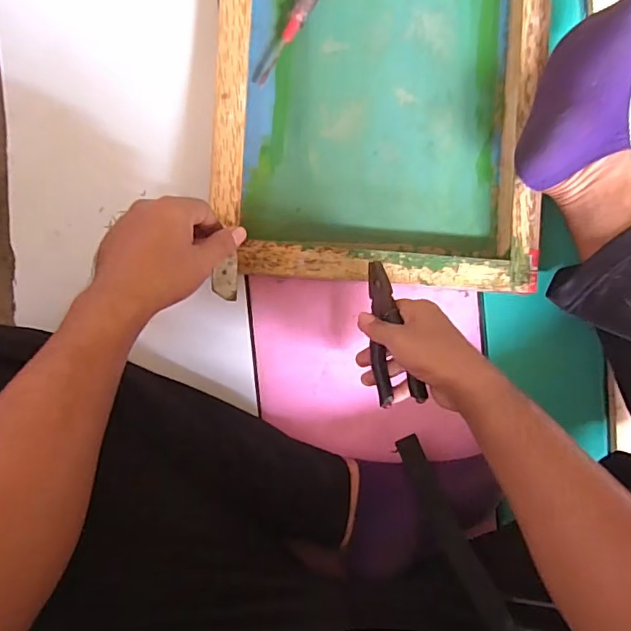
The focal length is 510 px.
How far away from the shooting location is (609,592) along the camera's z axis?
332 millimetres

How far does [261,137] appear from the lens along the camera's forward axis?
1.860 ft

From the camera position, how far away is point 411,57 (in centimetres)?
58.9

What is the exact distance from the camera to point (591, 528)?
13.67 inches

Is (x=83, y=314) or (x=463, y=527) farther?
(x=463, y=527)

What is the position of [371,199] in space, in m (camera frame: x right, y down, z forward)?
(0.066, -0.134, 0.591)

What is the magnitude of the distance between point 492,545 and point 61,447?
1.279 ft

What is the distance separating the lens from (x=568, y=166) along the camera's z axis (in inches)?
21.32

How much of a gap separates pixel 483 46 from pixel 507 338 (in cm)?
35.3

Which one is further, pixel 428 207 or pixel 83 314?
pixel 428 207

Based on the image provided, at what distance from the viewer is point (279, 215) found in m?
0.576

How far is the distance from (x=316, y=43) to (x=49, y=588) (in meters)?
0.566

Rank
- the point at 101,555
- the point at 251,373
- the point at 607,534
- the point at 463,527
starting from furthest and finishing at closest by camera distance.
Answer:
the point at 251,373, the point at 463,527, the point at 101,555, the point at 607,534

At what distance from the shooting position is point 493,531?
0.495 meters

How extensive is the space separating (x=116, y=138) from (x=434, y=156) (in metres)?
0.356

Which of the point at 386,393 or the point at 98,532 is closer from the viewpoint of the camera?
the point at 98,532

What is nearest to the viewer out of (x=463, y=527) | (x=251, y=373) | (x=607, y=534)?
(x=607, y=534)

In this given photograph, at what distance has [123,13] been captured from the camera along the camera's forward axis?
551 millimetres

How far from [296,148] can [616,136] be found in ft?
1.130

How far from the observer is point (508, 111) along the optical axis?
0.600 metres

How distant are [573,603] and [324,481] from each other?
0.247 m

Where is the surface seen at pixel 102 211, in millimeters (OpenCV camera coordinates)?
(-225, -111, 542)

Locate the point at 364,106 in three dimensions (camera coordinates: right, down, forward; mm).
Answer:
(56, -240, 587)
